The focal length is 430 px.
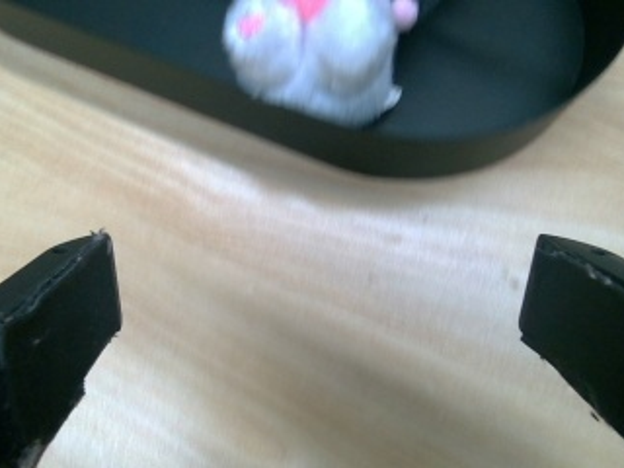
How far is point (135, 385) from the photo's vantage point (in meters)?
0.133

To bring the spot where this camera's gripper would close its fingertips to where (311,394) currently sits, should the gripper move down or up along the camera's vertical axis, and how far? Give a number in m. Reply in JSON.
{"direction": "down", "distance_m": 0.044}

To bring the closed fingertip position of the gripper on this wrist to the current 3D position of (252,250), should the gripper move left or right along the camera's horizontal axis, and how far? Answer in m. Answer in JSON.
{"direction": "left", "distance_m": 0.022}

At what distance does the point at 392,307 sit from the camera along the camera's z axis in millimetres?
143

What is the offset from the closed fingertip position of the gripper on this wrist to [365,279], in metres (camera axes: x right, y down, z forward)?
(0.017, 0.009, 0.033)

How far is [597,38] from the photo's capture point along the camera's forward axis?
16.7cm

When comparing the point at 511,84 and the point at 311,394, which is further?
the point at 511,84

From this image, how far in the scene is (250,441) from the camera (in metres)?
0.128

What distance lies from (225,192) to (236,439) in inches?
3.29

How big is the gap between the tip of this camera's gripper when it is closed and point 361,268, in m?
0.038

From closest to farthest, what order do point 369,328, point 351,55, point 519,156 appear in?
1. point 351,55
2. point 369,328
3. point 519,156

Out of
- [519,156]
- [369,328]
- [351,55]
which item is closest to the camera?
[351,55]

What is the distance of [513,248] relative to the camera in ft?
0.491

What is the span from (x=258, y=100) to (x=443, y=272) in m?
0.084

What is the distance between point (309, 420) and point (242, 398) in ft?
0.071

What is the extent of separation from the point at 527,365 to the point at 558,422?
0.018 m

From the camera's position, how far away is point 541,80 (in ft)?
0.559

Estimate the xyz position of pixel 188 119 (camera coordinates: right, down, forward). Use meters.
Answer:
(-0.049, -0.045, 0.165)

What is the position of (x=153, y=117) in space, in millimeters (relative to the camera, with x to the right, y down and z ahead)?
(-64, -46, 165)

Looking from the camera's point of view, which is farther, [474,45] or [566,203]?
[474,45]

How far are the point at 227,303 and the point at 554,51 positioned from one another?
0.162m

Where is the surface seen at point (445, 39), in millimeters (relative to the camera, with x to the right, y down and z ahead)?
(54, -79, 177)

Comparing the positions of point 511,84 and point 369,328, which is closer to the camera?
point 369,328

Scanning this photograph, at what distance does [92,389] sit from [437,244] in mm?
125

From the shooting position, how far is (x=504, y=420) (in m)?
0.132

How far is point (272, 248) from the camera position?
0.149m

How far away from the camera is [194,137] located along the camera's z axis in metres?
0.163
